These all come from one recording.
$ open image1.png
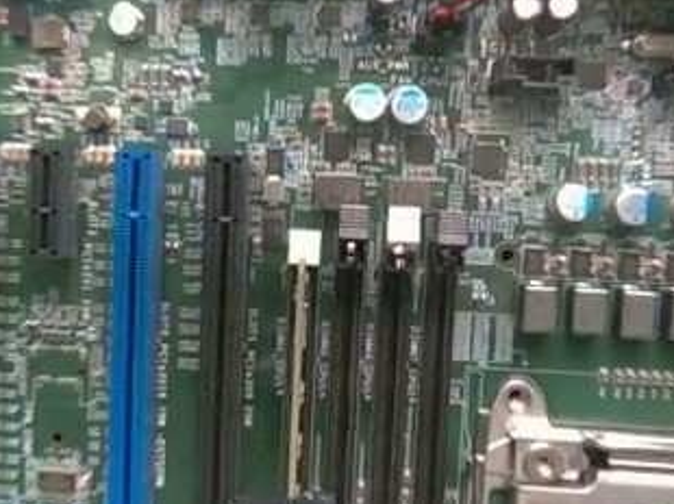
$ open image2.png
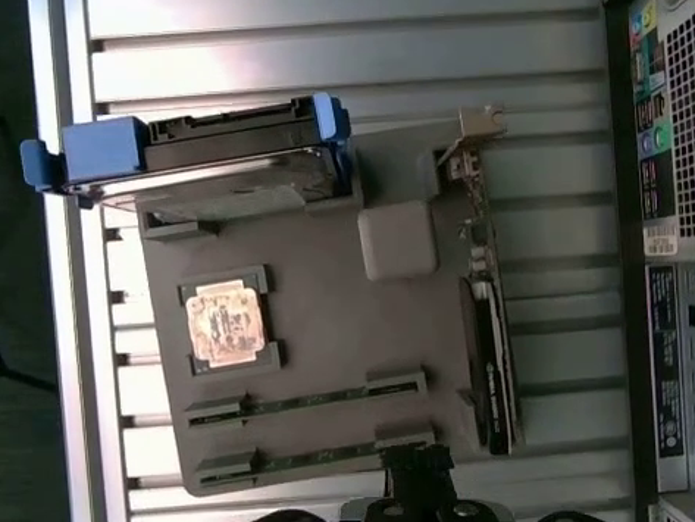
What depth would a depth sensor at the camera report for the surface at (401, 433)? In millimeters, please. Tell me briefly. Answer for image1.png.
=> Looks like 200 mm.
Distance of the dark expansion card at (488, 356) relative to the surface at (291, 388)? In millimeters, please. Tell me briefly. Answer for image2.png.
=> Straight line: 133 mm.
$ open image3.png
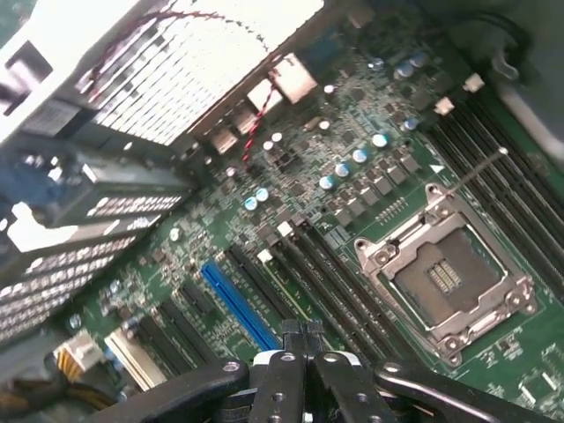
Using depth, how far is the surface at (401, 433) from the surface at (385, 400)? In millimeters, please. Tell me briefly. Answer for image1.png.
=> Around 9 mm.
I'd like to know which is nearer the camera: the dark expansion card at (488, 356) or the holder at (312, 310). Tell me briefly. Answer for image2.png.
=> The dark expansion card, by the look of it.
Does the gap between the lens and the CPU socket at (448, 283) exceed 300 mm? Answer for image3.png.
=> no
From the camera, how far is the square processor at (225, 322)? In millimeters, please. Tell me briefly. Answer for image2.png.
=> 350 mm.
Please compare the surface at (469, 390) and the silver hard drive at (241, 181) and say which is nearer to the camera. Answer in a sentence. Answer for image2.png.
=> The nearer one is the silver hard drive at (241, 181).
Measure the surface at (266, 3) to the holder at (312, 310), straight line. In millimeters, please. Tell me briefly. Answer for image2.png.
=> ~196 mm
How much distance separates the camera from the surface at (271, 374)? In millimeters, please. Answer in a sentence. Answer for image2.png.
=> The camera is 362 mm from the surface at (271, 374).
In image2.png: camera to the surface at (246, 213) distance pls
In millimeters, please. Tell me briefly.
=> Close to 334 mm.
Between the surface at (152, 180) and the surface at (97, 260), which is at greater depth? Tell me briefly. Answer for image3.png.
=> The surface at (97, 260).
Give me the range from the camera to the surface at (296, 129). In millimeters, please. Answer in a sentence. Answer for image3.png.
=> It's about 224 mm away.
